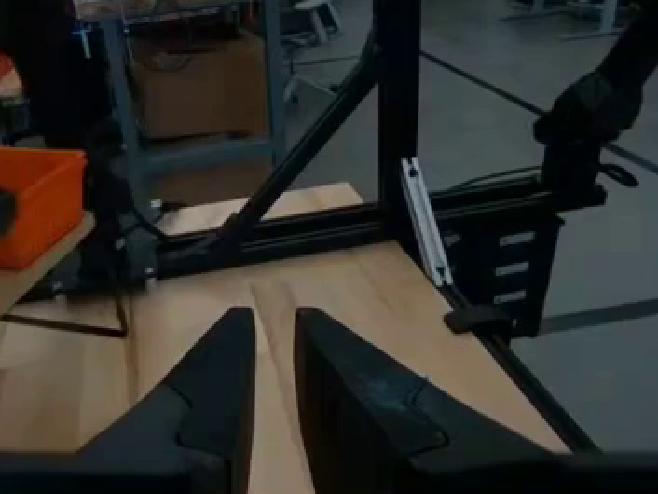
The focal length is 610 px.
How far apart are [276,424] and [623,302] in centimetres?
193.3

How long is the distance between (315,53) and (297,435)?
4200mm

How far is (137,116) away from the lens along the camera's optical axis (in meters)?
2.41

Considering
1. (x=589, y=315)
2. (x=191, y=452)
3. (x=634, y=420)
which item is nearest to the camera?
(x=191, y=452)

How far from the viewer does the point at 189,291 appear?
69.2cm

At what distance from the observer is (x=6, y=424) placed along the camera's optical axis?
51.0 cm

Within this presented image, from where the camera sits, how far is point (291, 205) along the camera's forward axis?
2.836 feet

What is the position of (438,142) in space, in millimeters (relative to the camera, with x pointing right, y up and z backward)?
(573, 565, -3388)

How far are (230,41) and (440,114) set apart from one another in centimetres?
169.3

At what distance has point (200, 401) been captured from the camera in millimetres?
68

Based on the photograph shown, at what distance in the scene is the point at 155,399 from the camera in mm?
68

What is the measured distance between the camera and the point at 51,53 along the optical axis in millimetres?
461

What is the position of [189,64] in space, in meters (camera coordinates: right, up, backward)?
(-0.561, 0.730, -2.340)

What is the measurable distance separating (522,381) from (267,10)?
2.01 metres

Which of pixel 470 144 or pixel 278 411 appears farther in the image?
pixel 470 144

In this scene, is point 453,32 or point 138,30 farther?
point 453,32

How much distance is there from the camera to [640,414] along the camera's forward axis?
1.72 metres

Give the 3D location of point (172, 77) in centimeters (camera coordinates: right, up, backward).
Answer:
(-63.1, 68.3, -234.6)

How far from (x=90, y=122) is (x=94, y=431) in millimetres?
287

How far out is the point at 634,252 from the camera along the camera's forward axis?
8.043 ft

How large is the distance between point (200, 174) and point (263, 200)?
1.87 m

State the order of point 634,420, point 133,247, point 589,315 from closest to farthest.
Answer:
point 133,247 → point 634,420 → point 589,315
